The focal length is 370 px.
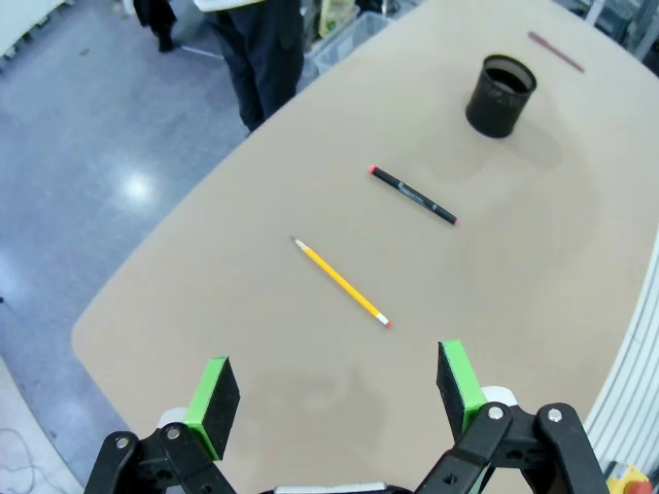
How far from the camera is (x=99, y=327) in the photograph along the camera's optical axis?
1.408 ft

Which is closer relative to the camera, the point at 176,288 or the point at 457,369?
the point at 457,369

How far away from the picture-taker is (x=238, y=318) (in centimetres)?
43.1

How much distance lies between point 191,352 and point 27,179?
2140mm

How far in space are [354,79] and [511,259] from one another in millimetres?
363

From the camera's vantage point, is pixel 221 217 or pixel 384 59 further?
pixel 384 59

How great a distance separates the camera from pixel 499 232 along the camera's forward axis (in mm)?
458

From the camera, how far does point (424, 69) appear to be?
56.1 centimetres

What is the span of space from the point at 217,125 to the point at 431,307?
1.597 m

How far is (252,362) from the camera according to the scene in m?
0.412

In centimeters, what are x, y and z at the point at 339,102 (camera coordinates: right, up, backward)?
(1.3, 23.1, -53.8)

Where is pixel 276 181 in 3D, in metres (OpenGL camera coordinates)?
(-0.073, 0.097, -0.492)

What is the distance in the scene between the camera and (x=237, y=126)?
5.543 ft

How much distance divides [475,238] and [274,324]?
27.3 cm

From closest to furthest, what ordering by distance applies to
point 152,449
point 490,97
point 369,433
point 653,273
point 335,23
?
point 152,449
point 369,433
point 490,97
point 653,273
point 335,23

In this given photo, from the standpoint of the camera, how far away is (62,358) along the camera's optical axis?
1339mm

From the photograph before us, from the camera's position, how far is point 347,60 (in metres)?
0.570
